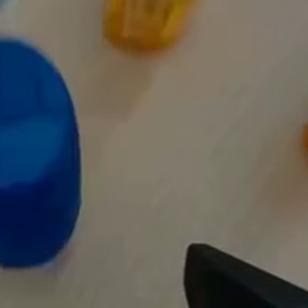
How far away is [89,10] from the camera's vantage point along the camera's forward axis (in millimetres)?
238

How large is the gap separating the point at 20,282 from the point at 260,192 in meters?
0.105

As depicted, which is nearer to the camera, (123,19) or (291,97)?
(123,19)

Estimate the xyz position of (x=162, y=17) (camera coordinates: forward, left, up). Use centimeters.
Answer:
(21.2, -0.2, 5.4)

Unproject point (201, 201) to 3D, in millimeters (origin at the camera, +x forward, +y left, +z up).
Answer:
(218, -18, -20)

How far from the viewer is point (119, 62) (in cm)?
23.2

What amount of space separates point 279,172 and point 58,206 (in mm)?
125

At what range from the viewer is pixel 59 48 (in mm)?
229

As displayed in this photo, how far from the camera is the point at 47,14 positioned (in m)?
0.233

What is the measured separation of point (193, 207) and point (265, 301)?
13.3 centimetres

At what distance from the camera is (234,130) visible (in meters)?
0.231

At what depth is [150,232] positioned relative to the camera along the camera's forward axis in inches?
8.27

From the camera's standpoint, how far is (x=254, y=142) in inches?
9.08

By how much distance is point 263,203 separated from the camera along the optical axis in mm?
222

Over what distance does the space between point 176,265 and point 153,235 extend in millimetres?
15

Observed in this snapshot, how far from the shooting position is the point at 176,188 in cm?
21.8

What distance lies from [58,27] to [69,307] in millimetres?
125

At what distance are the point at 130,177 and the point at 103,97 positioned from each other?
38 mm

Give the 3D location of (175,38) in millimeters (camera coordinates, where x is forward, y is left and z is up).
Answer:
(236, -8, 51)

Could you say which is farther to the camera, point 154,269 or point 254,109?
point 254,109
